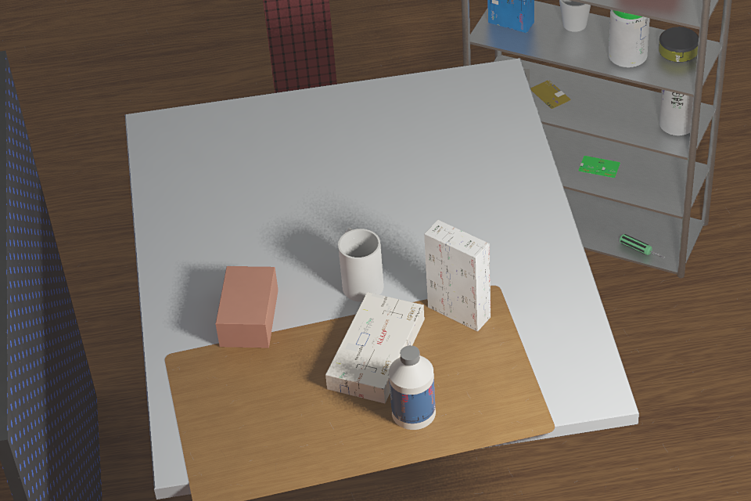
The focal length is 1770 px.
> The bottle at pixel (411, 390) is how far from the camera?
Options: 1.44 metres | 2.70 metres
2.70 metres
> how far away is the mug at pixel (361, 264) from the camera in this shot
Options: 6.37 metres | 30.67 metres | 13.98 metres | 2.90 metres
2.90 metres
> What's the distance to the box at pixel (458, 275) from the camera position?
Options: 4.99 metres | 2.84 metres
2.84 metres
